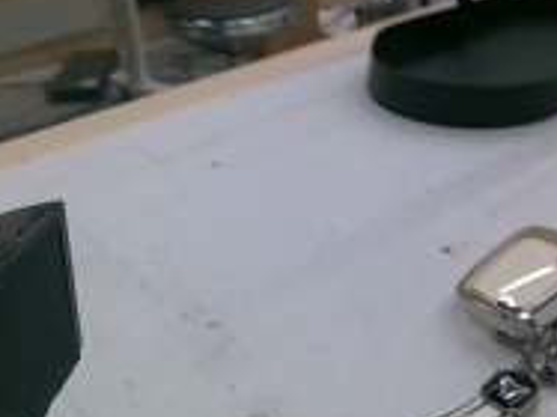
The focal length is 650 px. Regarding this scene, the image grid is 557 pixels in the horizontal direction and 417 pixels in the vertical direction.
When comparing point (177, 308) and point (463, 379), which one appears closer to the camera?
point (463, 379)

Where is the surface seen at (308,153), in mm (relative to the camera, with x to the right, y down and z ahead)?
(19, -34, 399)

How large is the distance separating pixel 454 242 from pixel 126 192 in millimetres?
185

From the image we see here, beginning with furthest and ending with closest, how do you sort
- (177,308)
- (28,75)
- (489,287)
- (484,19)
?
(28,75), (484,19), (177,308), (489,287)

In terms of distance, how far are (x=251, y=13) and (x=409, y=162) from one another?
42.11 inches

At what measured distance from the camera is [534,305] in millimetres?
244

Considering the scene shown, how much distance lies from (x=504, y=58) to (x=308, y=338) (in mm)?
356

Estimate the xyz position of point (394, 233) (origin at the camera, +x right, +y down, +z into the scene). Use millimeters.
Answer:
(58, 13, 320)

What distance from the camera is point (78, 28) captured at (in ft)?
6.47

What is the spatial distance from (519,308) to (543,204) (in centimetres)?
10.9

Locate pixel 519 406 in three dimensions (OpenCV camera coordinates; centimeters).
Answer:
(8.1, 6.7, 21.4)

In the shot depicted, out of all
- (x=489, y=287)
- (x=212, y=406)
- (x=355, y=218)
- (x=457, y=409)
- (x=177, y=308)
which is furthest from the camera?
(x=355, y=218)

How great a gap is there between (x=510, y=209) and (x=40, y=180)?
10.63 inches

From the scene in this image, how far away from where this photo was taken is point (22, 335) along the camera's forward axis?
78 mm

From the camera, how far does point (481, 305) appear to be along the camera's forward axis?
0.25 m

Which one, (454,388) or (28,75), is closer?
(454,388)

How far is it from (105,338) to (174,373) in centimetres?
3.9

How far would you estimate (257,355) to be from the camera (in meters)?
0.26

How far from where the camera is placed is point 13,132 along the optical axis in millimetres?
2056

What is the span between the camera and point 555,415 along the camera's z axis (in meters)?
0.22

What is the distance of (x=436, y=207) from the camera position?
0.34m

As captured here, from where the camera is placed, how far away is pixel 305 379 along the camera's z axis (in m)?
0.24

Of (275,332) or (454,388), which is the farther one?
(275,332)
